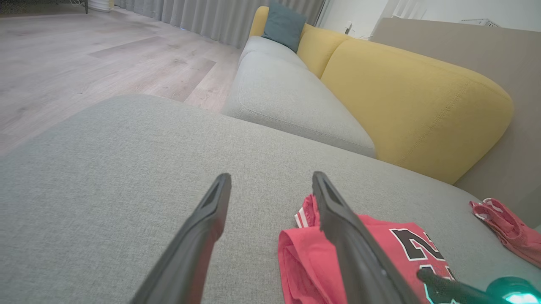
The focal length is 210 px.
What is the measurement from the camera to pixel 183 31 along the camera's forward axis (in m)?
3.007

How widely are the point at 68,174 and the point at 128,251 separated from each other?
12.3 cm

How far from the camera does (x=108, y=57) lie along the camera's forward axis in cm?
140.0

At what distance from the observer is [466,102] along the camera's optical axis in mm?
591

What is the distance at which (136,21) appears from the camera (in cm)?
253.6

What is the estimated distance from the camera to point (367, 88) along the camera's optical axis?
995mm

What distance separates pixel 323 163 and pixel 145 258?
0.322 meters

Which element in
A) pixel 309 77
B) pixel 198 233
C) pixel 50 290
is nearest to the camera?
pixel 198 233

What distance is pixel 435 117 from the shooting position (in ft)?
2.089

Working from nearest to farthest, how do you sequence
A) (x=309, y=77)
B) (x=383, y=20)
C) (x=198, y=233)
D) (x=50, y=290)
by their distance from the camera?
(x=198, y=233) < (x=50, y=290) < (x=309, y=77) < (x=383, y=20)

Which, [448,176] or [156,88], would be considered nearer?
[448,176]

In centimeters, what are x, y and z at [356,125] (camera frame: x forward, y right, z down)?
(80.5, 33.8, -14.0)

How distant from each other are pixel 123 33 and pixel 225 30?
5.482 ft

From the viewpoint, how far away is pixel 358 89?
1.057 meters

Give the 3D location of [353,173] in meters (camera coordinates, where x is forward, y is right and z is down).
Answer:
(0.416, 0.167, 0.024)

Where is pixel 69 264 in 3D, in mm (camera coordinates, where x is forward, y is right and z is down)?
(159, -164, 85)

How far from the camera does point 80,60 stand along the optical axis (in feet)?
4.021

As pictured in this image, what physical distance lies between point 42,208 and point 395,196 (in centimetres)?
50.2

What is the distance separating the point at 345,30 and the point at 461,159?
2.024 metres

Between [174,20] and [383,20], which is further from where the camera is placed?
[174,20]

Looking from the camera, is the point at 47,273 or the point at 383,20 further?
the point at 383,20

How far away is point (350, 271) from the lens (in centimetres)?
6.6

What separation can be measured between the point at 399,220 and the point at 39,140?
0.535 meters
